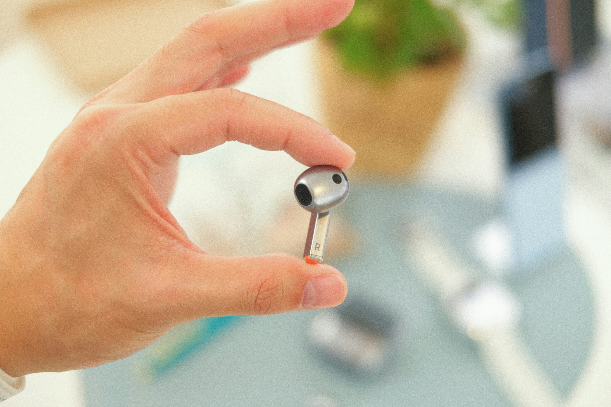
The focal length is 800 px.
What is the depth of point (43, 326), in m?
0.272
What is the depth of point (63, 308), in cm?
27.0
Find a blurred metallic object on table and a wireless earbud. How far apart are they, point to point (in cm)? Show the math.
Blurred metallic object on table: pixel (355, 337), depth ~ 39.1 cm
Wireless earbud: pixel (321, 204), depth ~ 27.5 cm
Difference across the image ~ 6.8 cm
Depth difference = 39.1 - 27.5 = 11.6 cm
Total distance = sqrt(difference across the image**2 + depth difference**2) = sqrt(6.8**2 + 11.6**2) = 13.4 cm
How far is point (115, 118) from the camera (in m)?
0.272
